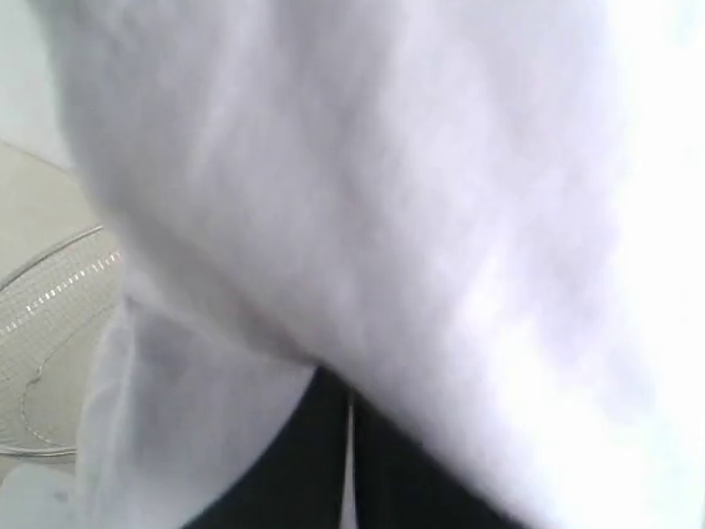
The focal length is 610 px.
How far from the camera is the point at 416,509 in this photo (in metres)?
0.071

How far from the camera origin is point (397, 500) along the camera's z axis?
73mm

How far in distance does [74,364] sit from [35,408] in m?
0.051

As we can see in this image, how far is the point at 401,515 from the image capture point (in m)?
0.070

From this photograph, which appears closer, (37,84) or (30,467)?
(30,467)

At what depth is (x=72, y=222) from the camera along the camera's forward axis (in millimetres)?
698

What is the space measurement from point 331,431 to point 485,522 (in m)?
0.027

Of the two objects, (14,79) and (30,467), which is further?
(14,79)

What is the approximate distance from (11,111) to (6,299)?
33.0 cm

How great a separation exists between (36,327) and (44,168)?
308mm

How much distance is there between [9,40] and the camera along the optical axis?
705 millimetres

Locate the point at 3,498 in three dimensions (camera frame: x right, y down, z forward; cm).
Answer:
(-23.6, 15.8, 42.9)

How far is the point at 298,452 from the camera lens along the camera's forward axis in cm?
8.3

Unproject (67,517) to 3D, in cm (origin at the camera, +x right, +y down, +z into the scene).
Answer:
(-19.0, 16.9, 42.4)

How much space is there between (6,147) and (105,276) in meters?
0.328

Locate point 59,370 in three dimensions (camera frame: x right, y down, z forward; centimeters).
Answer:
(-24.4, 8.8, 52.2)

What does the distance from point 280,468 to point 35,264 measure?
54.4 centimetres

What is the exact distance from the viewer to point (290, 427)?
90 mm

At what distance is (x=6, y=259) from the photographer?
63.1 cm

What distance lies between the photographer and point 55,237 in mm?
671
